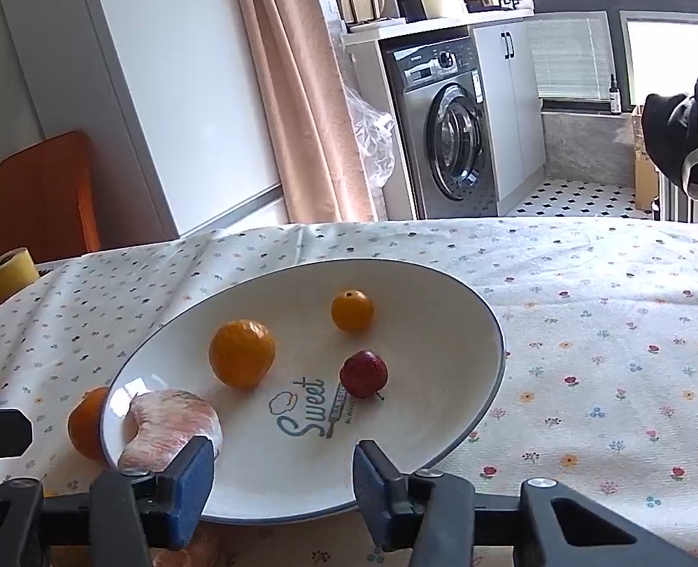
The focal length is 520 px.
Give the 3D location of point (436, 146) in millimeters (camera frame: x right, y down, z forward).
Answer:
(314, -480, 1774)

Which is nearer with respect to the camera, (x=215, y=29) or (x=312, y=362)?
(x=312, y=362)

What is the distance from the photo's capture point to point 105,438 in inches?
8.69

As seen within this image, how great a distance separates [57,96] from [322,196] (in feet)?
2.412

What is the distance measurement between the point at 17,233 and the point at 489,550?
4.324ft

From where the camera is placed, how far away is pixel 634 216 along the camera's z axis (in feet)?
6.786

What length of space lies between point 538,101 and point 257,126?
1.845 metres

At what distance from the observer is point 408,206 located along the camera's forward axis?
1.705m

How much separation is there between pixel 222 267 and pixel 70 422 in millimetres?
231

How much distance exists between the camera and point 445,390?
0.248 m

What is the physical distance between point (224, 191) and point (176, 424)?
99.9 cm

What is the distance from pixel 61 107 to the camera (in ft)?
3.674

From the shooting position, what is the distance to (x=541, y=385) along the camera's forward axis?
25.5 centimetres

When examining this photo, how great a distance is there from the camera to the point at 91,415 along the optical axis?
24.9 centimetres

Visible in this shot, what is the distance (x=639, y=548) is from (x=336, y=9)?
1570 millimetres

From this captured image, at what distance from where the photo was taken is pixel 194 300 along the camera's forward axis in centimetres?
41.1

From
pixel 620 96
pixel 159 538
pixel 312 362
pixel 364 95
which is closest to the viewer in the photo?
pixel 159 538

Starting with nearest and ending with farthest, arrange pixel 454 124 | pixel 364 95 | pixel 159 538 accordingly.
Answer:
pixel 159 538 < pixel 364 95 < pixel 454 124

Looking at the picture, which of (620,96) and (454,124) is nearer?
(454,124)

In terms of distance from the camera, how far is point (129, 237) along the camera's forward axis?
1.170 m

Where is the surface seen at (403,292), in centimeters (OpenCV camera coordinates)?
(3.2, 0.5, 31.2)

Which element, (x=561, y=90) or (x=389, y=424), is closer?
(x=389, y=424)

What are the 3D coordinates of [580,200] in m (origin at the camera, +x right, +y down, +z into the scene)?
(1.127, -0.413, 2.338)
